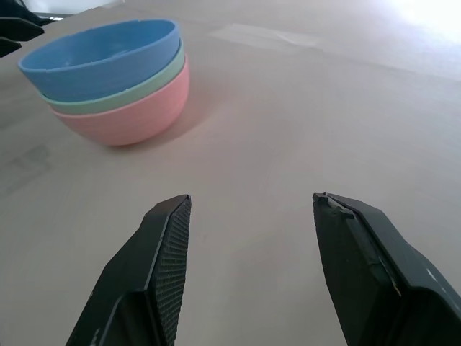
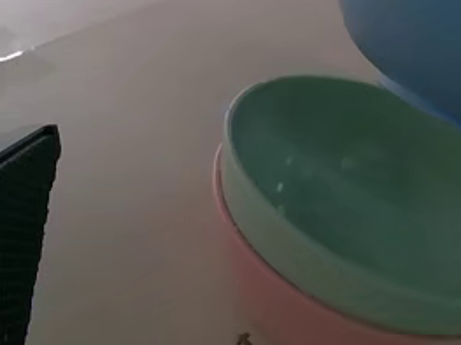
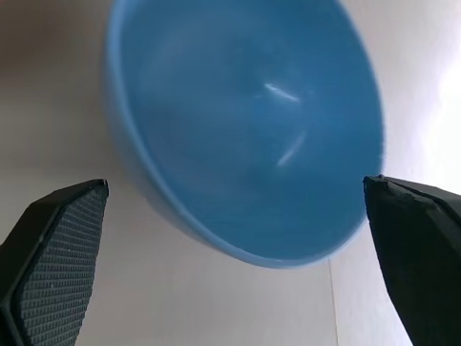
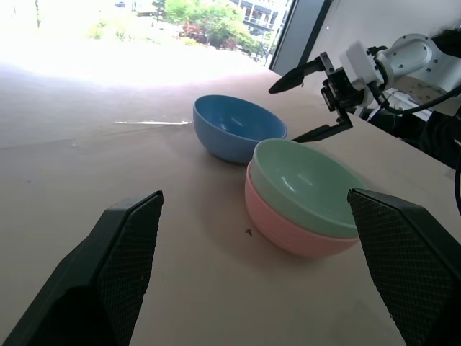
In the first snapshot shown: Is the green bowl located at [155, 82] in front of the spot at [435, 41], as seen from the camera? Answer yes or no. yes
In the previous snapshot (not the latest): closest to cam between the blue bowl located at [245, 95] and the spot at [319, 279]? the blue bowl located at [245, 95]
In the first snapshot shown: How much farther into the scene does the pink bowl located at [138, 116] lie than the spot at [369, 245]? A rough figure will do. 7 inches
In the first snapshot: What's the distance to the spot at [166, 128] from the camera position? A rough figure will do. 11 inches
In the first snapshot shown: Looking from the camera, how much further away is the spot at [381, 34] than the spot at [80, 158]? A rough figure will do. 3 inches
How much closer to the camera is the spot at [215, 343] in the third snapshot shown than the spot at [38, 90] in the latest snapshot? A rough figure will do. 9 inches
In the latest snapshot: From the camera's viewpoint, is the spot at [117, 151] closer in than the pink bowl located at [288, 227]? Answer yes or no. no
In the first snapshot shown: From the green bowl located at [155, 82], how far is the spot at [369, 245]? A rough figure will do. 8 inches
